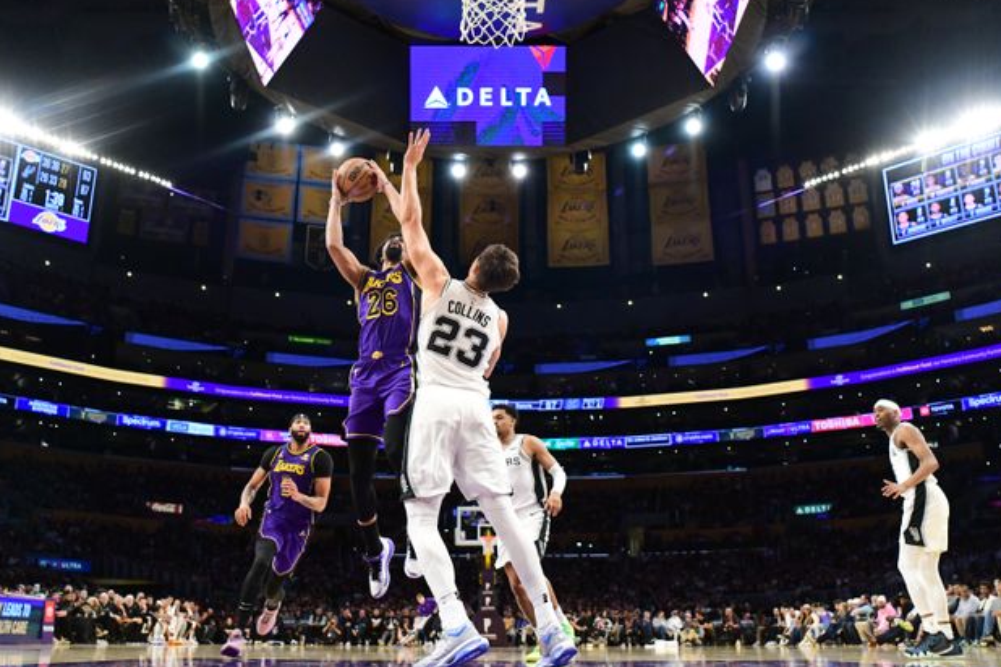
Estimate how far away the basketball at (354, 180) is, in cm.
630.1
